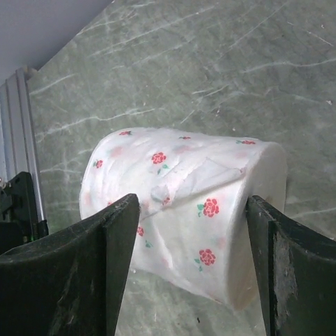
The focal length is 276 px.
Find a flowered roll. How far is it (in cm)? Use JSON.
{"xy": [184, 209], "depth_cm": 14.7}
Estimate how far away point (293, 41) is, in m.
0.251
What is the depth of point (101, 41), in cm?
38.0
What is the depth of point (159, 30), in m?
0.331
